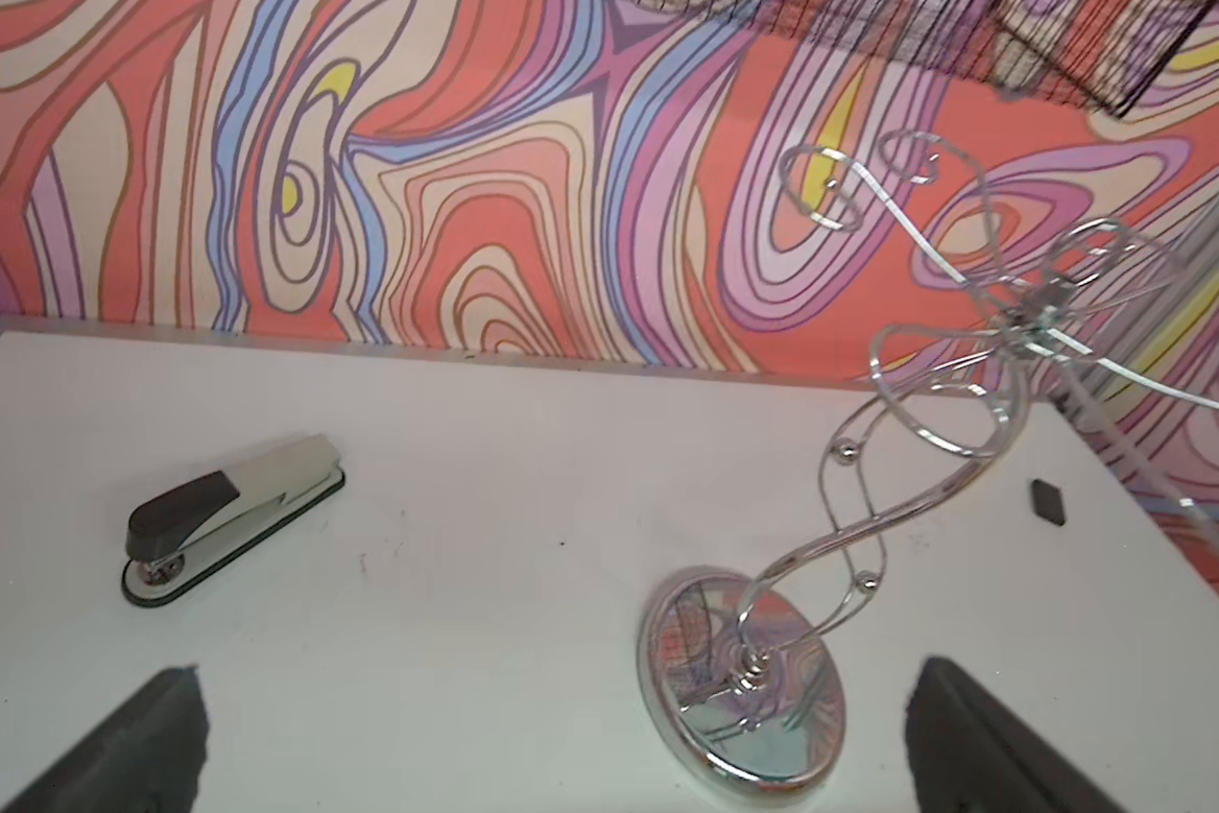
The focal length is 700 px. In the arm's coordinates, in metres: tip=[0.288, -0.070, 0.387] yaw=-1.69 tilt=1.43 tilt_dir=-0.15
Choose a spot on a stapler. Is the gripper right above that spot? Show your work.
Stapler: pixel (217, 515)
Going straight down, the gripper lands: below the image
Gap right in the image ≈ -0.139 m
Gap up in the image ≈ 0.258 m
Image right, in the arm's axes = (cos(yaw), sin(yaw)) = (cos(-1.69), sin(-1.69)) = (-0.119, -0.993)
Image up, in the arm's axes = (-sin(yaw), cos(yaw)) = (0.993, -0.119)
Move = gap right × image right + gap up × image up = -0.139 × (-0.119, -0.993) + 0.258 × (0.993, -0.119) = (0.273, 0.107) m
Goal = tip + move = (0.288, -0.070) + (0.273, 0.107) = (0.561, 0.037) m
Distance to move = √(0.273² + 0.107²) = 0.293 m
Lined up (within 0.02 m)? 0.293 ≥ 0.02, so no
